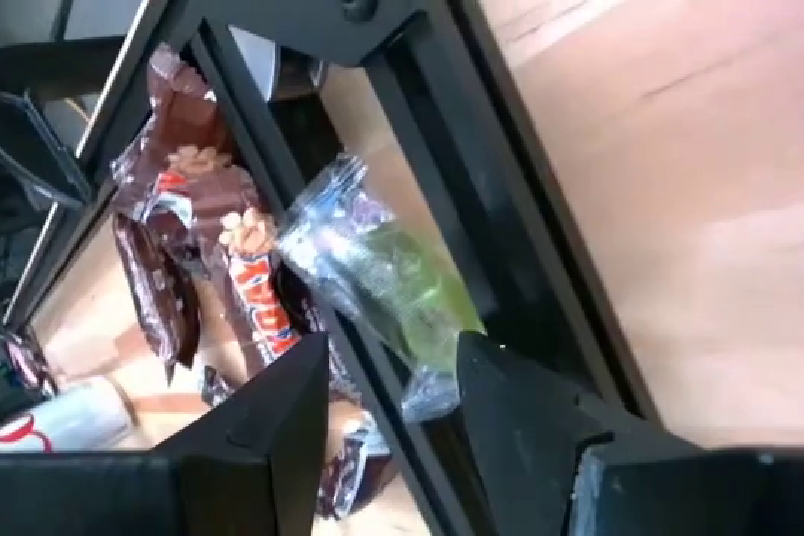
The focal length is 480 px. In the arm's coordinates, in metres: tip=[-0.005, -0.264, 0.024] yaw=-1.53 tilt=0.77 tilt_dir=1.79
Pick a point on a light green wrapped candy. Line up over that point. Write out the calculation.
Light green wrapped candy: at (383, 283)
Where the gripper would land: (446, 318)
Offset right in the image ≈ -0.017 m
Offset up in the image ≈ 0.005 m
Image right, in the arm's axes = (cos(yaw), sin(yaw)) = (cos(-1.53), sin(-1.53)) = (0.041, -0.999)
Image up, in the arm's axes = (-sin(yaw), cos(yaw)) = (0.999, 0.041)
Move = offset right · image right + offset up · image up = -0.017 · (0.041, -0.999) + 0.005 · (0.999, 0.041) = (0.004, 0.017) m
Target = tip + move = (-0.005, -0.264) + (0.004, 0.017) = (-0.001, -0.247) m
Length of the move = √(0.004² + 0.017²) = 0.017 m
Lined up to begin with (within 0.02 m)? 0.017 < 0.02, so yes
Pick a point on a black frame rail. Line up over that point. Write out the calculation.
Black frame rail: at (259, 131)
Where the gripper would land: (446, 318)
Offset right in the image ≈ -0.061 m
Offset up in the image ≈ 0.037 m
Image right, in the arm's axes = (cos(yaw), sin(yaw)) = (cos(-1.53), sin(-1.53)) = (0.041, -0.999)
Image up, in the arm's axes = (-sin(yaw), cos(yaw)) = (0.999, 0.041)
Move = offset right · image right + offset up · image up = -0.061 · (0.041, -0.999) + 0.037 · (0.999, 0.041) = (0.034, 0.062) m
Target = tip + move = (-0.005, -0.264) + (0.034, 0.062) = (0.029, -0.202) m
Length of the move = √(0.034² + 0.062²) = 0.071 m
Lined up to begin with (within 0.02 m)? 0.071 ≥ 0.02, so no
